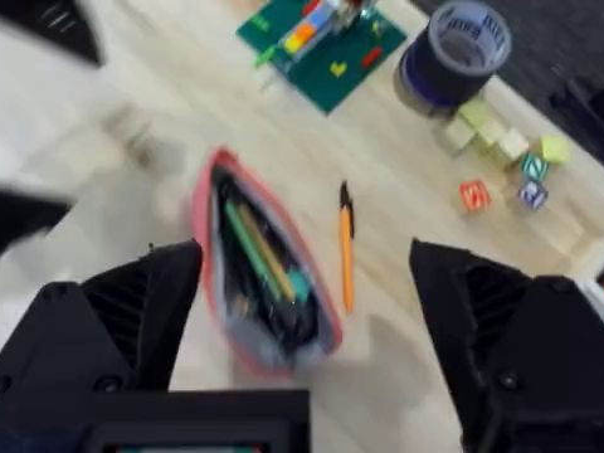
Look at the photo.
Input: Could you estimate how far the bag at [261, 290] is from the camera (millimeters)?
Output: 472 millimeters
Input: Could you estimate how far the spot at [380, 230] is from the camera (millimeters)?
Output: 534 millimeters
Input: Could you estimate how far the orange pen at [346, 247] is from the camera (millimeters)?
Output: 517 millimeters
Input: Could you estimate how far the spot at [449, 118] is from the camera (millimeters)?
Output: 577 millimeters
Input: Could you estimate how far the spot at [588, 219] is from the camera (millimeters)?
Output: 558 millimeters
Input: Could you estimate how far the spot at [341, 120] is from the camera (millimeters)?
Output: 565 millimeters
